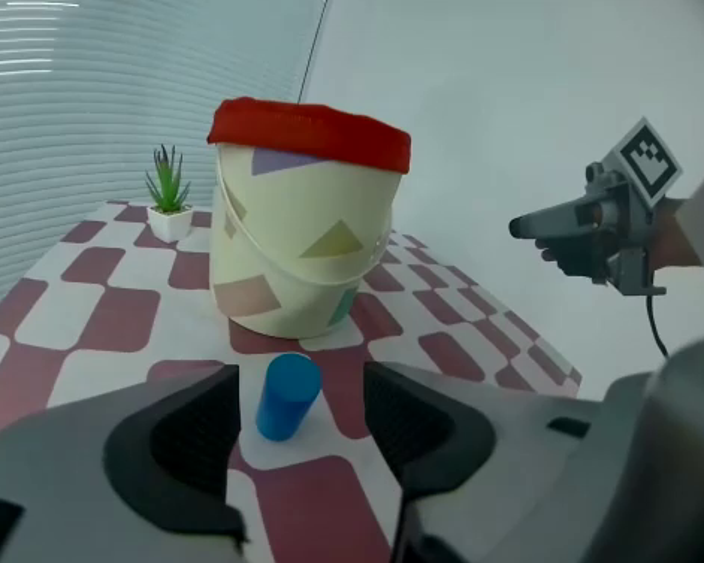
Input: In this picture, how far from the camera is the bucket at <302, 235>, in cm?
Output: about 15.4 cm
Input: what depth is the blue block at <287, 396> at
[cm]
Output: about 10.5 cm
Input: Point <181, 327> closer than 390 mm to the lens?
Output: yes
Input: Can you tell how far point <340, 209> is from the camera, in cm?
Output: about 15.1 cm
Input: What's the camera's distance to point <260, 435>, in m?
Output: about 0.130 m
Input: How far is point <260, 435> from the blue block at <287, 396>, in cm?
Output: about 5.9 cm
